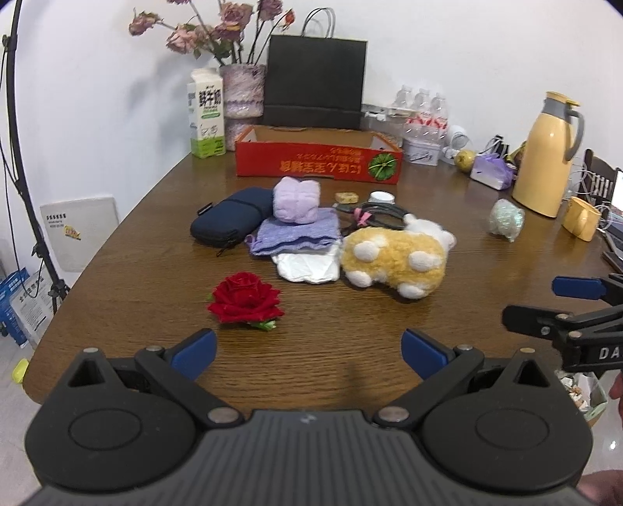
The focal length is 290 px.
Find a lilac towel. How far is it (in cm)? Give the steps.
Pixel: (295, 199)
Edge pixels: (273, 198), (319, 202)
Size in the image = √((319 - 273)² + (202 - 198)²) = 46 px
True size ≈ 5.5 cm
Distance = focal length · true size / size in the image = 290 · 5.5 / 46 = 34.7 cm
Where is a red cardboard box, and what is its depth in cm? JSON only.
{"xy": [275, 151], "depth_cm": 50.9}
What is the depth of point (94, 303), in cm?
22.9
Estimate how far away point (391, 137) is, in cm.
72.6
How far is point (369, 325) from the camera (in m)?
0.238
